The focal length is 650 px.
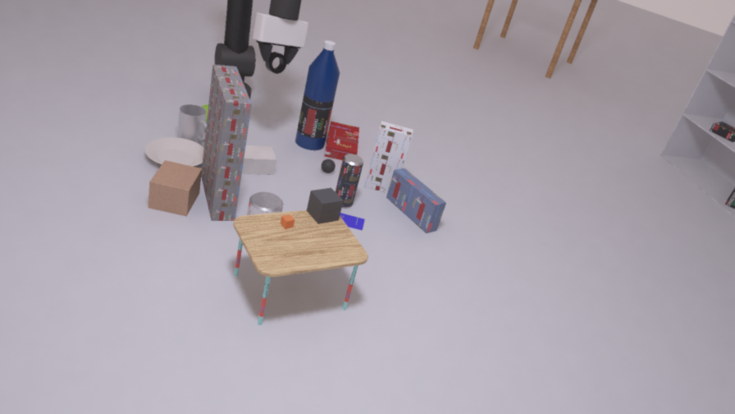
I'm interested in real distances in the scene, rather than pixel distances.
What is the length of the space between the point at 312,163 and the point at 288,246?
61.9cm

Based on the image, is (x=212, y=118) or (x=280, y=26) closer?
(x=212, y=118)

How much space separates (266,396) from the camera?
1.10m

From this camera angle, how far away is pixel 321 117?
182.9 centimetres

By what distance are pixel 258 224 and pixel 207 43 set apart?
4.434 ft

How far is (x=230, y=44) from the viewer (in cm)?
195.0

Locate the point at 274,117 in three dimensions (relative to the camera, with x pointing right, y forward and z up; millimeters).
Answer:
(-289, 2005, 277)

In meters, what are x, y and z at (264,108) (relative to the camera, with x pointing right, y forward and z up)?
(-0.327, 2.048, 0.314)

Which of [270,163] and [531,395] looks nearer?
[531,395]

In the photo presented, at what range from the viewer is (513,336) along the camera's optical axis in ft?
4.53

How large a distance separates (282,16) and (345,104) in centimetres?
65.7

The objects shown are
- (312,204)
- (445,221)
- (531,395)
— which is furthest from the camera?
(445,221)

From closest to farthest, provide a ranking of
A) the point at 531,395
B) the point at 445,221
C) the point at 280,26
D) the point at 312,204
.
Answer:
1. the point at 531,395
2. the point at 312,204
3. the point at 280,26
4. the point at 445,221

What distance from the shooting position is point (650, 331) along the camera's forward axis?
1.51 m

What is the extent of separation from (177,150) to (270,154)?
24.4cm

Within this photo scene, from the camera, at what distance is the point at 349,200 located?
1.64 metres

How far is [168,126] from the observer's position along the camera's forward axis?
1.81m

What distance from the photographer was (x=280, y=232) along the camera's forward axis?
1268 mm

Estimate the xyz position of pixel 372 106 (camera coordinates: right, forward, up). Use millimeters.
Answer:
(16, 2257, 351)

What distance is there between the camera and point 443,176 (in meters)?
1.93

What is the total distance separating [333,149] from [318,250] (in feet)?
2.16

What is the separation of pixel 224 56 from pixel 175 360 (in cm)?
109.6
